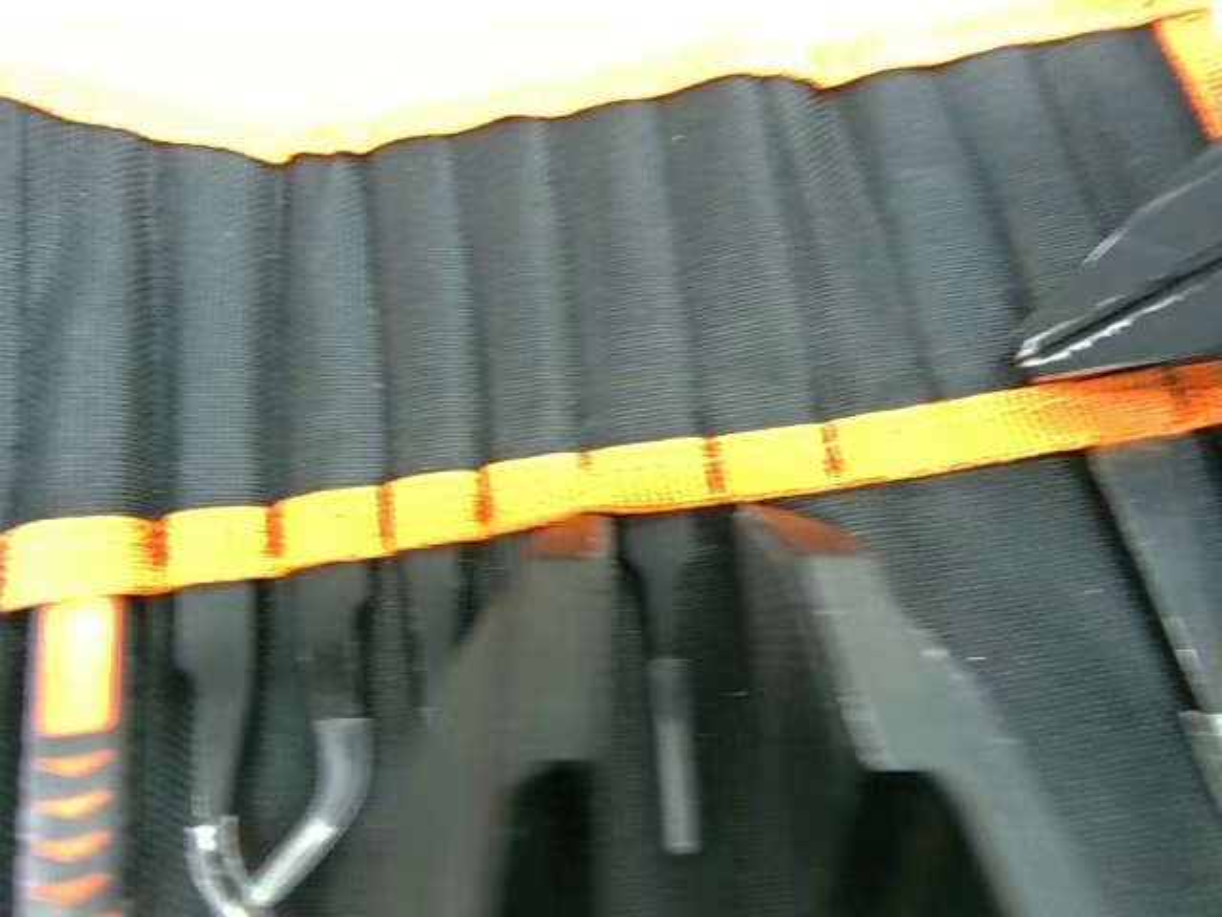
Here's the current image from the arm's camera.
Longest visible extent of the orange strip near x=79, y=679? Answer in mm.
Around 17 mm, longest side.
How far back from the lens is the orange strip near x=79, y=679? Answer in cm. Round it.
The camera is 9 cm from the orange strip near x=79, y=679.
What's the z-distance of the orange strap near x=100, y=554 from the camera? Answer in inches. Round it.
Maybe 4 in.
